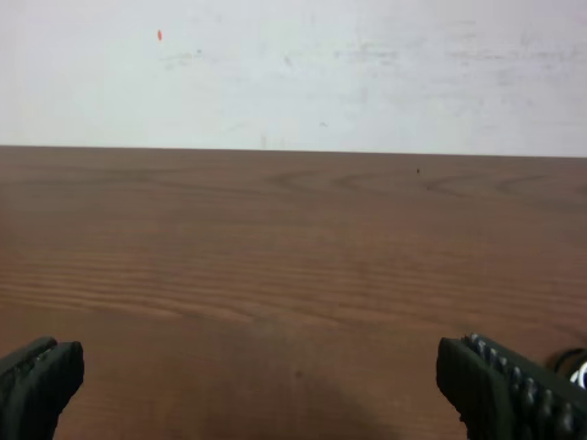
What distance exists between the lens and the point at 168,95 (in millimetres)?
570

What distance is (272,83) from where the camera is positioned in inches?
21.99

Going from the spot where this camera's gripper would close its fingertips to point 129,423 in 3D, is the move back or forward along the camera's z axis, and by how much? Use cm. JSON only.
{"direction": "forward", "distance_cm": 14.8}

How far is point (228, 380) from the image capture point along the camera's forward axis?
0.27m

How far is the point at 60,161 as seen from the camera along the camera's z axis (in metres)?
0.57

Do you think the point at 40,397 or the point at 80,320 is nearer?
the point at 40,397

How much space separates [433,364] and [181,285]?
215 millimetres

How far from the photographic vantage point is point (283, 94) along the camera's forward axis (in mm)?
567

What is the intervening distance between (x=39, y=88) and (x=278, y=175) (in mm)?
387

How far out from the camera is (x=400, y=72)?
0.55 m

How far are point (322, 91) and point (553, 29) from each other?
0.29 metres

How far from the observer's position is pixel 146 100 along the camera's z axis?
0.57 metres

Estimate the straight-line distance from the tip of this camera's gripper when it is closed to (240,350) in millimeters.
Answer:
213

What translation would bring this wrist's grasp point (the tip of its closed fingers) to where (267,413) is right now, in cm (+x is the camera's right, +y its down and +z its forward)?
(-0.9, 9.1, 16.0)

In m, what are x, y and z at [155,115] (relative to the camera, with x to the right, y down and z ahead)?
(-0.208, -0.158, 0.585)

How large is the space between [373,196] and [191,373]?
0.31 metres

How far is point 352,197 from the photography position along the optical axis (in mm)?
497

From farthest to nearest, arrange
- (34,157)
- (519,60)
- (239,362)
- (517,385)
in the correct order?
(34,157) → (519,60) → (239,362) → (517,385)

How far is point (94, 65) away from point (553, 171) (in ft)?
2.16

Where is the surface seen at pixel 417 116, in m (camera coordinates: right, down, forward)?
(0.175, -0.147, 0.580)

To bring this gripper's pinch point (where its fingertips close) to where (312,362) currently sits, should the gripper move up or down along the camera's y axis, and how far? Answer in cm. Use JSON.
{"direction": "down", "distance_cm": 6.9}

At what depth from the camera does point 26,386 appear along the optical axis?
2.98 inches

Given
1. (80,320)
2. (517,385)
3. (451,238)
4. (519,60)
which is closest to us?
(517,385)

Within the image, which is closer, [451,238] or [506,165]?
[451,238]

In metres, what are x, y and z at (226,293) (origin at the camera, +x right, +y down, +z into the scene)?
(-0.059, 0.065, 0.346)

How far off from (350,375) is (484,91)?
0.46 meters

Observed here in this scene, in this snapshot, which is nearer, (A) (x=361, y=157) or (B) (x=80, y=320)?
(B) (x=80, y=320)
